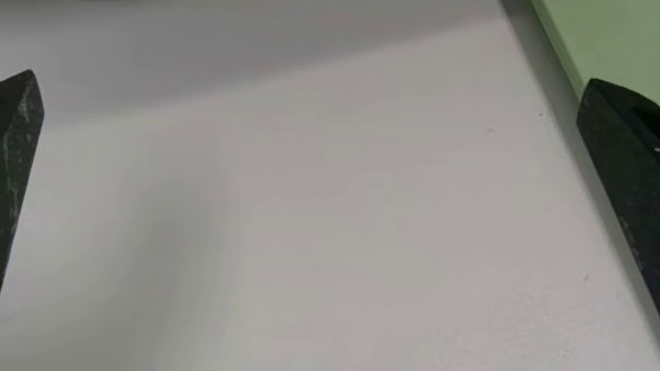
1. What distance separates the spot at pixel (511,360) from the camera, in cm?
I'd estimate 24.9 centimeters.
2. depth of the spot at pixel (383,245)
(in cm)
Roughly 25.7 centimeters from the viewpoint.
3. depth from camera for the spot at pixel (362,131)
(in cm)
Approximately 27.0 centimeters.
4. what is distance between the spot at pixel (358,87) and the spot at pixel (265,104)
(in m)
They're about 0.036 meters apart.
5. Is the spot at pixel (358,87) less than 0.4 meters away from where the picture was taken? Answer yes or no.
Yes.
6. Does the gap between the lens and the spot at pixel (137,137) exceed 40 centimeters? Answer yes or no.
No.
